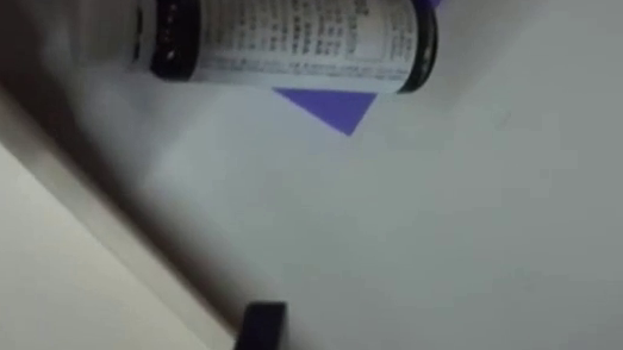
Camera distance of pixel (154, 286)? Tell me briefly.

Its depth is about 21.6 cm.

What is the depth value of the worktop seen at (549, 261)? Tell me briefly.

It's 27.5 cm away.

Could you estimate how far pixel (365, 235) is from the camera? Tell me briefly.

It's about 24.4 cm away.

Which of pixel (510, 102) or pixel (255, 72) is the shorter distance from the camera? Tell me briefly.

That's pixel (255, 72).

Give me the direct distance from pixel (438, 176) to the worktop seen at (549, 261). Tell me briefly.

Approximately 5.7 cm.

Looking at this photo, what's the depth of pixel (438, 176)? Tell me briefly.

Close to 24.5 cm.

